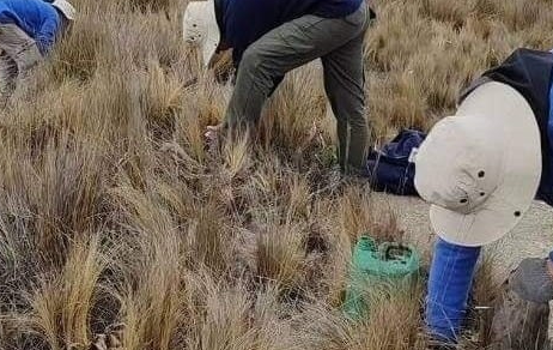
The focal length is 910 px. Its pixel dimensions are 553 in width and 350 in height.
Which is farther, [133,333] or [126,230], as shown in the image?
[126,230]

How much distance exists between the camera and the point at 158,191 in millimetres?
3905

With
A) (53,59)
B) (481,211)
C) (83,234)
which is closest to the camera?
(481,211)

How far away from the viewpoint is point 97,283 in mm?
3150

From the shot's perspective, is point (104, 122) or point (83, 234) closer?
point (83, 234)

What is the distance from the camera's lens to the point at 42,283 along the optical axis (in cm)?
307

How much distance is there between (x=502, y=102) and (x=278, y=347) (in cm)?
100

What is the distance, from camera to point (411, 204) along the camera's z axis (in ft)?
15.7

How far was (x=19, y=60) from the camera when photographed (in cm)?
625

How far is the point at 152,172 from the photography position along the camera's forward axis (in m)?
4.20

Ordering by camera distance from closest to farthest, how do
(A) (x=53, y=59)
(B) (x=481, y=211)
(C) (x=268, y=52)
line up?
(B) (x=481, y=211) < (C) (x=268, y=52) < (A) (x=53, y=59)

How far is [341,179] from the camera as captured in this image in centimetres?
464

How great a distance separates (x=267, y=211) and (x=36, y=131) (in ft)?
4.37

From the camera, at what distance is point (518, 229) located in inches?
179

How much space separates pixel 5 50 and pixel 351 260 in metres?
3.86

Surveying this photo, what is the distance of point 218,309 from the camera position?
9.45 feet

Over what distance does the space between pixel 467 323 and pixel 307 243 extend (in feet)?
2.82

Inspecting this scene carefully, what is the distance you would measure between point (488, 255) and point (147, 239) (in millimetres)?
1347

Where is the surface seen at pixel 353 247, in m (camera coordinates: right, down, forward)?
(0.31, 0.29, 3.62)

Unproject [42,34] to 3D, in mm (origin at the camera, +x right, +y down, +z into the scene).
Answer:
(-1633, -982, 6342)

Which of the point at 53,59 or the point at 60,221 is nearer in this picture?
the point at 60,221

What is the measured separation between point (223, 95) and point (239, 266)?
207cm

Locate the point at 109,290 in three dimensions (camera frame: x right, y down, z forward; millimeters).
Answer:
(-573, 397, 3105)
